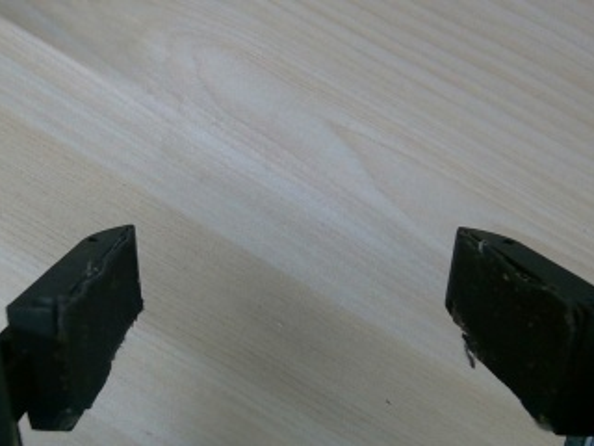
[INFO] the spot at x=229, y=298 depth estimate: 0.157 meters
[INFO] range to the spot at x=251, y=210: 0.167 meters
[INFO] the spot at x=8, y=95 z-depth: 0.158 meters
